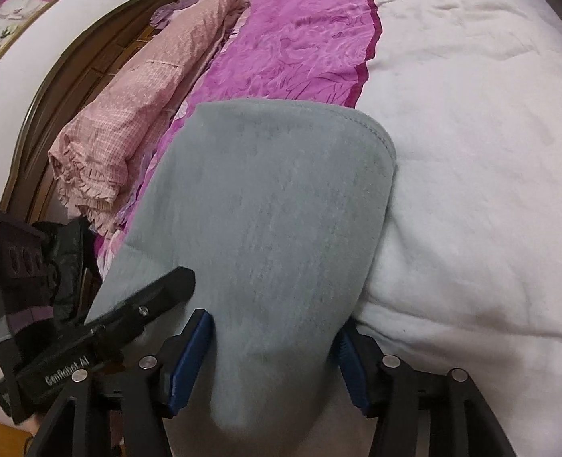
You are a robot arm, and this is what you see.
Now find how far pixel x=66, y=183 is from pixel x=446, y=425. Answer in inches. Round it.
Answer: roughly 38 in
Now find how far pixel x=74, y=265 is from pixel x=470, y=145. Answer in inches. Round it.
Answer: roughly 33 in
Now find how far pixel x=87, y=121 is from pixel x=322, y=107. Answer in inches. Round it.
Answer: roughly 23 in
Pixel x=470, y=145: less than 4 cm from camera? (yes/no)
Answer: no
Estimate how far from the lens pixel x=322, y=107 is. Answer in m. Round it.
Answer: roughly 0.10 m
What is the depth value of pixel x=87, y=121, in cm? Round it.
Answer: roughly 39 cm
